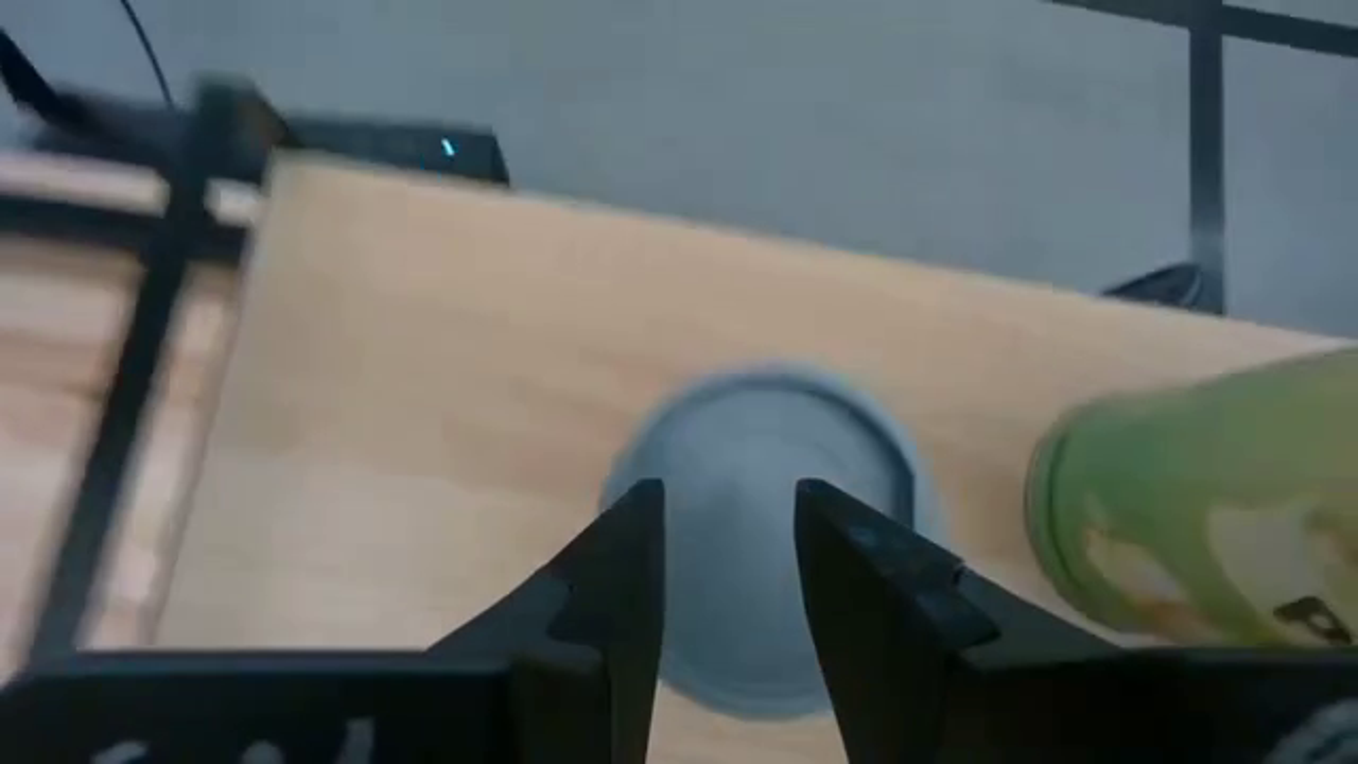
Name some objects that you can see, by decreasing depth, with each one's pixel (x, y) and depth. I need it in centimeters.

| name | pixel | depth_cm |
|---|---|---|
| black electronic device | [73, 122] | 71.2 |
| green cylindrical canister | [1221, 510] | 13.0 |

